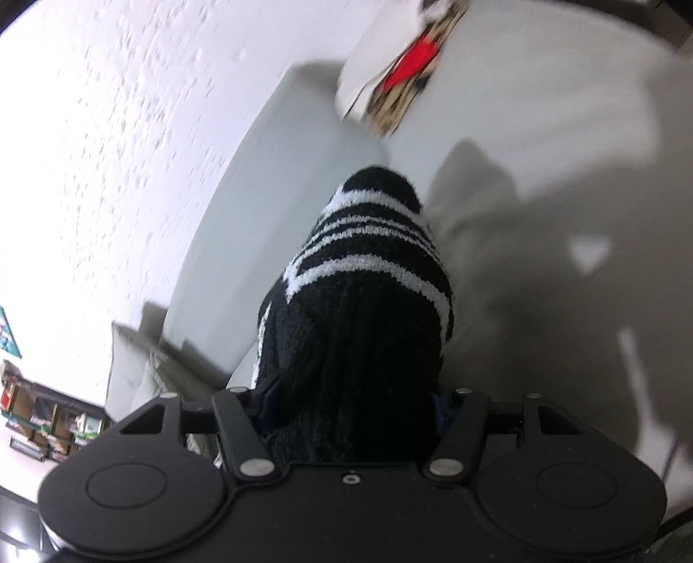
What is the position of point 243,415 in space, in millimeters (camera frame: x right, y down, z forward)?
(-29, 31, 77)

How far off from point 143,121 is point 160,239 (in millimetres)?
328

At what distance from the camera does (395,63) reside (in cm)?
33.5

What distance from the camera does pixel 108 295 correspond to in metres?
0.837

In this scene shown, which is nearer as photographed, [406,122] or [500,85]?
[500,85]

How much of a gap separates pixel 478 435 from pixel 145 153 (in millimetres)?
804

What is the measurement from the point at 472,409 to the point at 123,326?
3.622ft

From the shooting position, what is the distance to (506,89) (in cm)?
23.5

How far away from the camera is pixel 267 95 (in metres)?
0.544

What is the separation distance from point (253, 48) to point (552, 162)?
0.584 metres

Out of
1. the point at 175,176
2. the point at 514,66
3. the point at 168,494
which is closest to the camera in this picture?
the point at 168,494

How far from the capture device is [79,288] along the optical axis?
793 mm

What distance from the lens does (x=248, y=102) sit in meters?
0.548

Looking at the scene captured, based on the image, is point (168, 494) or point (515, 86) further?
point (515, 86)

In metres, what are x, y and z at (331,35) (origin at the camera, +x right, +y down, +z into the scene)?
(-0.043, -0.507, 0.469)

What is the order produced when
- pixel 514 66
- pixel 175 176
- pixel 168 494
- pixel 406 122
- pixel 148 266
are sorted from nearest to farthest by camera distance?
pixel 168 494
pixel 514 66
pixel 406 122
pixel 175 176
pixel 148 266

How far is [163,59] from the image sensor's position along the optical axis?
0.431m

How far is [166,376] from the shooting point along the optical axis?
0.829 m

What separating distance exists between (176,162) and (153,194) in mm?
111

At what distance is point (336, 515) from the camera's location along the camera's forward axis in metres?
0.044

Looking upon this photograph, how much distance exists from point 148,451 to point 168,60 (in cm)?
72.2

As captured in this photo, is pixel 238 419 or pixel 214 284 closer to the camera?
pixel 238 419

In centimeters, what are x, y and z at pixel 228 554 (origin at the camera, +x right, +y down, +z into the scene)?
(-1.8, 3.8, 3.3)
